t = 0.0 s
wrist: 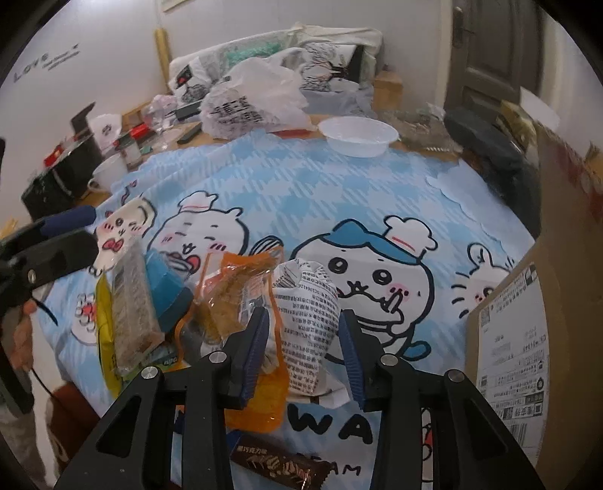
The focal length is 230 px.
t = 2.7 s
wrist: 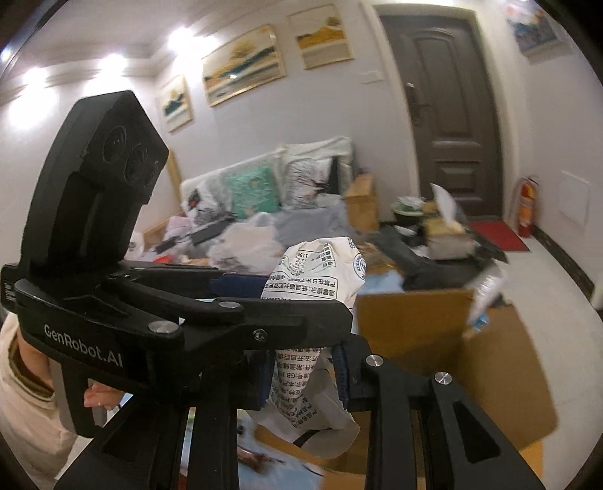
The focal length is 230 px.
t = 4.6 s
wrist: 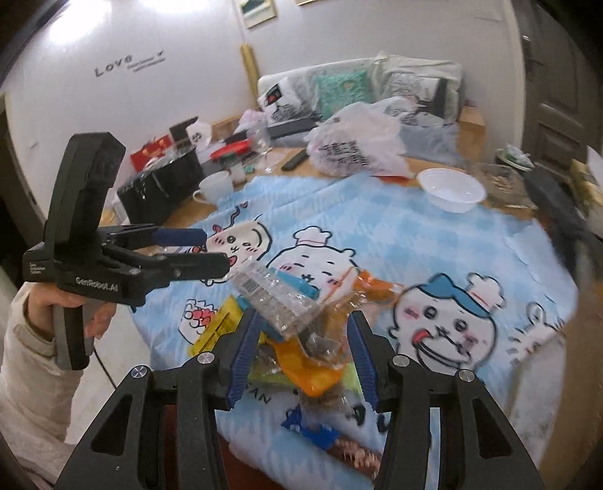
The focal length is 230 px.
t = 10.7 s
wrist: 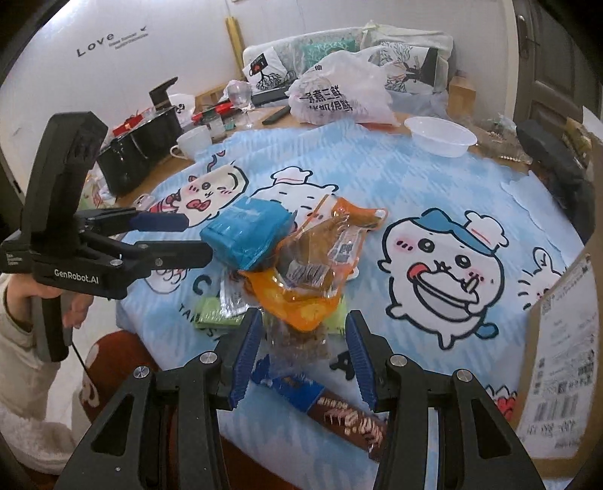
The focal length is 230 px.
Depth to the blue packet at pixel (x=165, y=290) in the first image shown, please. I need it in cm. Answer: 13.9 cm
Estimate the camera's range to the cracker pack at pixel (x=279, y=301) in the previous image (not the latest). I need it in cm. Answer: 21.4 cm
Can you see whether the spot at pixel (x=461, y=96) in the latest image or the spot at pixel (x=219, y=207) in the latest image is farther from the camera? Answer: The spot at pixel (x=461, y=96) in the latest image
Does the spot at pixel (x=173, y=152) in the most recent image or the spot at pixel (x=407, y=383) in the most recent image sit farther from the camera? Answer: The spot at pixel (x=173, y=152) in the most recent image
